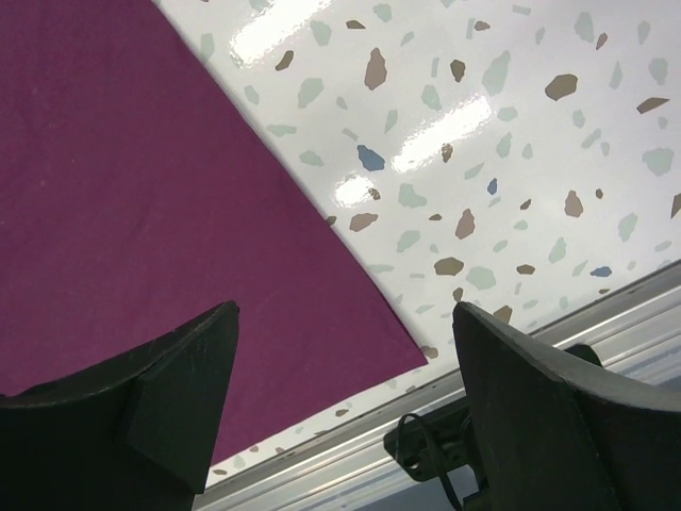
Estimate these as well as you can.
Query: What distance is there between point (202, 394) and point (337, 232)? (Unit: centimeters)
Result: 19.6 centimeters
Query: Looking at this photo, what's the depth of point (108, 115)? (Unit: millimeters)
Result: 258 millimeters
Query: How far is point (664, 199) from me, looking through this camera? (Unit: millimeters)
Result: 286 millimeters
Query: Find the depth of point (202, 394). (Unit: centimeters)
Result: 11.2 centimeters
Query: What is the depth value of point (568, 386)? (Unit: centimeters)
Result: 7.4 centimeters
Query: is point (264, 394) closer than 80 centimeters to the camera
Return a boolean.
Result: true
